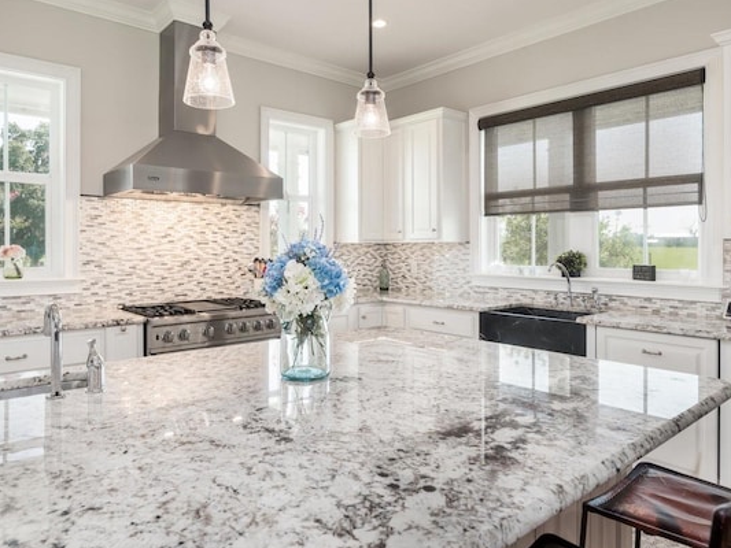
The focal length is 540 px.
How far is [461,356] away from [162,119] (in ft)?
8.81

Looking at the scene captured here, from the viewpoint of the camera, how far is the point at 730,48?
9.07 feet

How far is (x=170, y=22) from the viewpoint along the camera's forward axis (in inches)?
134

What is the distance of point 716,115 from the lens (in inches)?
120

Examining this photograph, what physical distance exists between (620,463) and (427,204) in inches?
131

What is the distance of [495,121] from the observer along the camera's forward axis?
13.4 ft

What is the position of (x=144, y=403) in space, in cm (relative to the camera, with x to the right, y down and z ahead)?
(-57, 33, 138)

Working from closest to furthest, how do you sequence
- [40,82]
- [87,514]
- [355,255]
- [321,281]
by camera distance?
[87,514], [321,281], [40,82], [355,255]

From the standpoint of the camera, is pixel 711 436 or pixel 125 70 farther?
pixel 125 70

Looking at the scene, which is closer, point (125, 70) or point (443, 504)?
point (443, 504)

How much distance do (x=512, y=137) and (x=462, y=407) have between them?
10.2ft

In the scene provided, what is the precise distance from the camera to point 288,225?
178 inches

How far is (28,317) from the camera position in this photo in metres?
3.14

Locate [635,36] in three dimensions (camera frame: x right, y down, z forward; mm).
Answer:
(1692, -1494, 3372)

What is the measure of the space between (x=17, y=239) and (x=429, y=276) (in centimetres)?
310

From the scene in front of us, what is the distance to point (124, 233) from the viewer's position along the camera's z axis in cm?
352

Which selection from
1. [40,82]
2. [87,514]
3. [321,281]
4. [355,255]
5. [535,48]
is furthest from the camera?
[355,255]

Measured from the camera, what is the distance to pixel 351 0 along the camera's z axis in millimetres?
3354

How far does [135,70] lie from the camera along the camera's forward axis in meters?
3.52

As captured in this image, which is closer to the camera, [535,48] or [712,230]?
[712,230]

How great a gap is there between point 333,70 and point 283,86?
0.53 metres

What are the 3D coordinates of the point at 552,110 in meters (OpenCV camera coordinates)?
(1.31, -1.15, 3.77)

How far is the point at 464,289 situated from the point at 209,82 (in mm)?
3138
